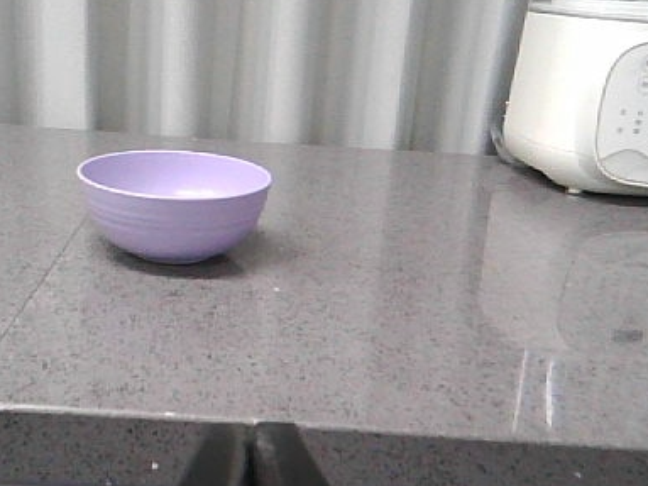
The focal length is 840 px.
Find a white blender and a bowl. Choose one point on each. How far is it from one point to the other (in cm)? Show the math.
White blender: at (635, 93), depth ≈ 76.2 cm
Bowl: at (170, 207), depth ≈ 52.6 cm
Gap across the image ≈ 41.3 cm
Depth gap = 76.2 − 52.6 = 23.6 cm
Total distance = √(gap across the image² + depth gap²) = √(41.3² + 23.6²) = 47.6 cm
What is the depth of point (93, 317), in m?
0.49
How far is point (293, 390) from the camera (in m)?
0.42
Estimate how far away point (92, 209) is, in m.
0.56
